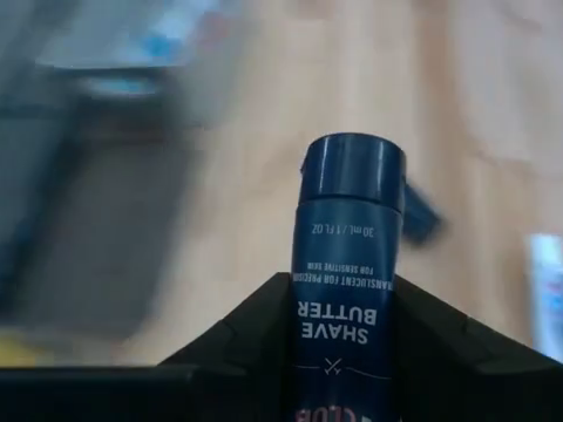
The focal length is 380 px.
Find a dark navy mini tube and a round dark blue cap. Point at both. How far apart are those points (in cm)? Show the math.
Dark navy mini tube: at (351, 204), depth: about 9.1 cm
Round dark blue cap: at (353, 163), depth: about 9.5 cm
Difference in the image plane: about 1.0 cm
Depth difference = 9.5 - 9.1 = 0.4 cm
Straight-line distance = sqrt(difference in the image plane^2 + depth difference^2) = sqrt(1.0^2 + 0.4^2) = 1.1 cm
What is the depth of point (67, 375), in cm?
3.5
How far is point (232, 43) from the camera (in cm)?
36.7
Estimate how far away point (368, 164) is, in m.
0.095
